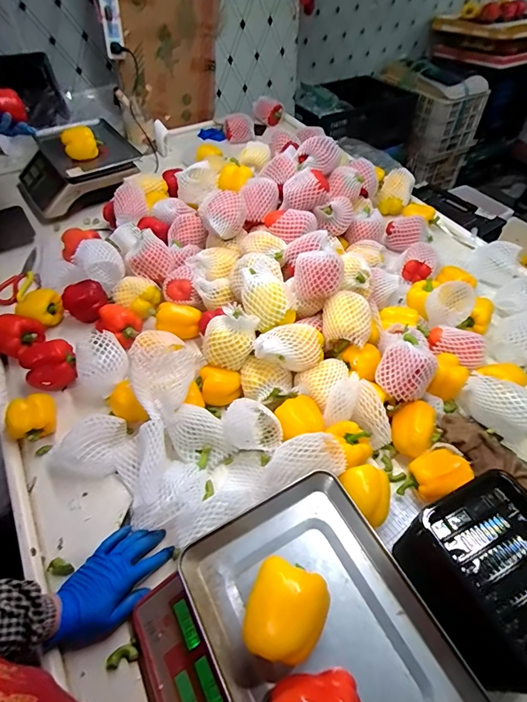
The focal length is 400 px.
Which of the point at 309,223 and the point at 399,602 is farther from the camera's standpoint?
the point at 309,223

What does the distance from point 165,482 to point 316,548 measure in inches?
10.79

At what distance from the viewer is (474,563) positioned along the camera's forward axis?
0.46 meters

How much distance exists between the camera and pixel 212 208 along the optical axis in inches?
36.15

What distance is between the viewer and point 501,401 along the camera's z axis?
0.69 meters

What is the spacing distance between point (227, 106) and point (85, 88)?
0.65 m

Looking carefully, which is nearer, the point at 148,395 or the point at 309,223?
the point at 148,395

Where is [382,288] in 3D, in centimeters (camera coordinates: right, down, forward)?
(26.9, -14.2, 90.8)

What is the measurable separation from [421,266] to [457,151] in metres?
1.89

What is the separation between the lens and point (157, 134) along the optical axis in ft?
4.80

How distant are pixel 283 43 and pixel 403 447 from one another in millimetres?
1738

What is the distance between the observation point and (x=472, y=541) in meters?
0.47

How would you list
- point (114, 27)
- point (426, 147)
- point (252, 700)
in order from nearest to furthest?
1. point (252, 700)
2. point (114, 27)
3. point (426, 147)

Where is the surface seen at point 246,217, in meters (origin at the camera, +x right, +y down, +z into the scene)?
(-0.043, -0.327, 0.984)

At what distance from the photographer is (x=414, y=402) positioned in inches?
28.17

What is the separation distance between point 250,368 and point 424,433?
0.32 meters

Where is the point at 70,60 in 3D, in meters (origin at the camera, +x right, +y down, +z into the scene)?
(-0.871, -1.314, 1.809)

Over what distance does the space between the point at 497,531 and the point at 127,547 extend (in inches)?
19.72

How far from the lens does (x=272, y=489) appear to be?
597 millimetres

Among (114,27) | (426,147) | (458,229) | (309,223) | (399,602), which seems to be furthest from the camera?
(426,147)

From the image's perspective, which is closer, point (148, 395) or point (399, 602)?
point (399, 602)

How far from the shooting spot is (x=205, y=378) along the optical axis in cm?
75.1

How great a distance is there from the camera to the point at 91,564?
1.896ft
